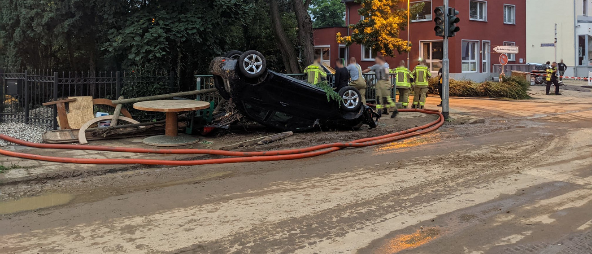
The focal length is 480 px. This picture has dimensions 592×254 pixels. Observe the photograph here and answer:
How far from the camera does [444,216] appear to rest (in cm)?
533

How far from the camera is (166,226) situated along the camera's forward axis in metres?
5.02

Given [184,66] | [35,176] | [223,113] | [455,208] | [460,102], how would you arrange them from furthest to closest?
[460,102] → [184,66] → [223,113] → [35,176] → [455,208]

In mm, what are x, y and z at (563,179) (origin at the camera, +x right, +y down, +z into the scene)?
(3954, 774, 7062)

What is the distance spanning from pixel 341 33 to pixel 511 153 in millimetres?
26401

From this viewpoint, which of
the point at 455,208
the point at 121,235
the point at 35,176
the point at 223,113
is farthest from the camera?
the point at 223,113

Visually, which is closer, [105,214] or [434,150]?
[105,214]

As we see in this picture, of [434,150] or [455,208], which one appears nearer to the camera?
[455,208]

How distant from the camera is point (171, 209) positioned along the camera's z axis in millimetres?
5648

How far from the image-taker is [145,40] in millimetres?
12133

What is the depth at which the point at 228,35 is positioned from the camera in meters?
15.4

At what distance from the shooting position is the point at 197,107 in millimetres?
9773

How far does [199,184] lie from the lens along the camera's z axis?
694cm

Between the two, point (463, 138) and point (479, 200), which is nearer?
point (479, 200)

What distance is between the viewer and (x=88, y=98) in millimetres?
10797

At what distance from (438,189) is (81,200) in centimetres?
472

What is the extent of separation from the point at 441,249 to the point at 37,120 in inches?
424

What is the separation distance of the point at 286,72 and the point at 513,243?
14726 millimetres

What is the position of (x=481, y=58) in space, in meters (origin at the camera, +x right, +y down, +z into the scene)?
(11.99, -4.43, 30.91)

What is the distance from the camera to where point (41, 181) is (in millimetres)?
7090

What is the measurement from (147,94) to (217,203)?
25.4 ft

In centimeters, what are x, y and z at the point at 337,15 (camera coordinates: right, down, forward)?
(524, -1407, 6022)

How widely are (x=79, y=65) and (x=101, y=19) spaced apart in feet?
21.1
